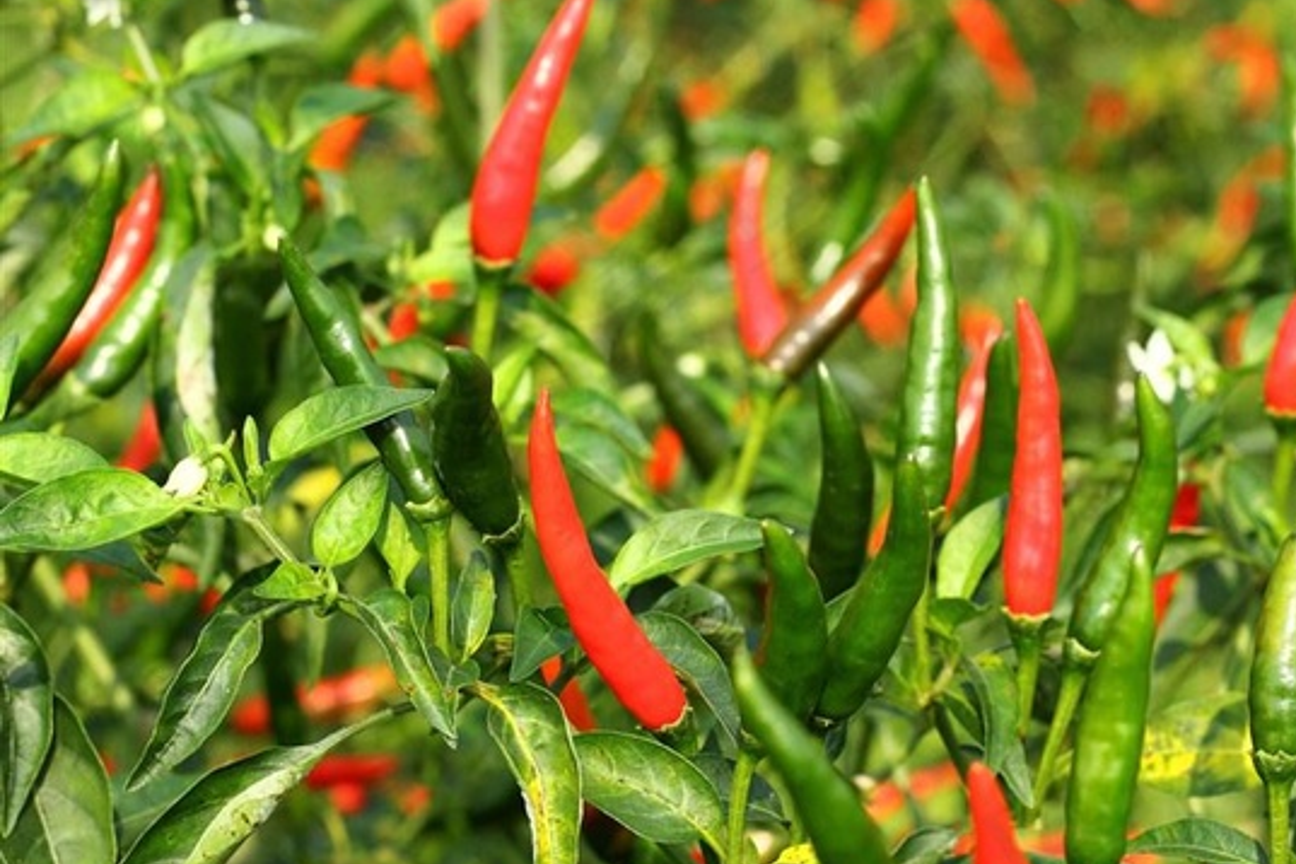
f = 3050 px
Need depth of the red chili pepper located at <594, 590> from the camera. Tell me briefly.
That's 49.5 centimeters.
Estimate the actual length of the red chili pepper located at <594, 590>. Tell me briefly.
I'd guess 5.6 centimeters.
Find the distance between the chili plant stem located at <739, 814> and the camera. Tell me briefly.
About 49.2 centimeters.
